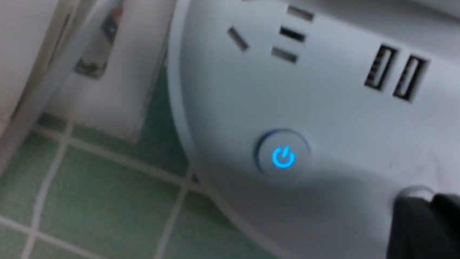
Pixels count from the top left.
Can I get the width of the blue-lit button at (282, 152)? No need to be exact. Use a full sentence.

The blue-lit button at (282, 152) measures 16 mm across.

